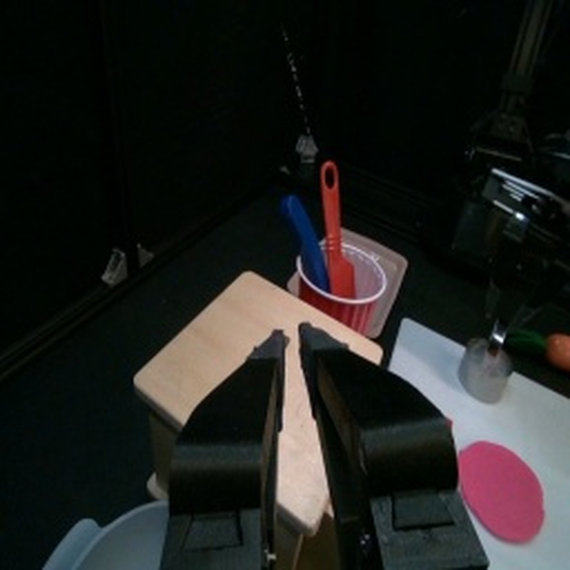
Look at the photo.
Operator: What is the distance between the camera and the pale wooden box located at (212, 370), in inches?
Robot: 10.8
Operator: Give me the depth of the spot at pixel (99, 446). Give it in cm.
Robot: 35.6
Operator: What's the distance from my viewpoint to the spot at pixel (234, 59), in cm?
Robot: 62.3
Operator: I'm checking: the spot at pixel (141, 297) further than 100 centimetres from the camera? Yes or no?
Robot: no
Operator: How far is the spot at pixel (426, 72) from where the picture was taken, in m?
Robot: 0.803
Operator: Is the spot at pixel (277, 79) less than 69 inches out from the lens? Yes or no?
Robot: yes
